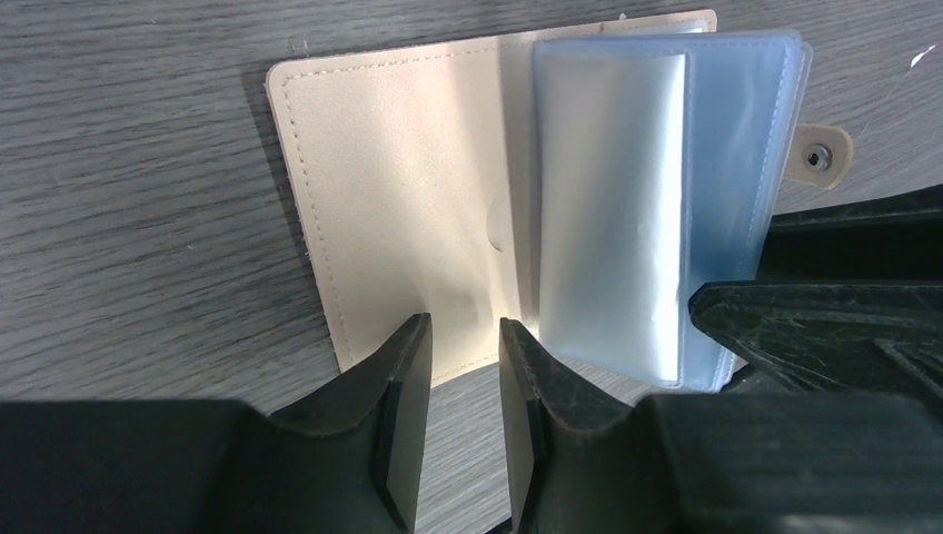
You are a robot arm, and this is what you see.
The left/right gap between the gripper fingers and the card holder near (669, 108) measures 2.1 in right.
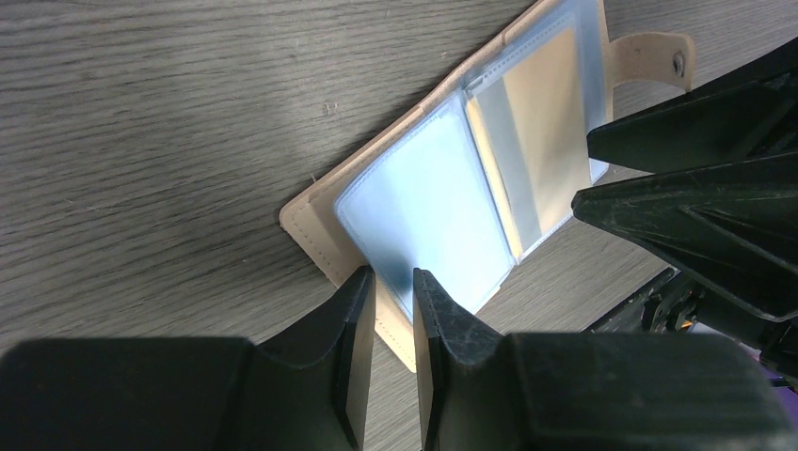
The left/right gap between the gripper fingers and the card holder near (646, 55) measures 4.3 in right.
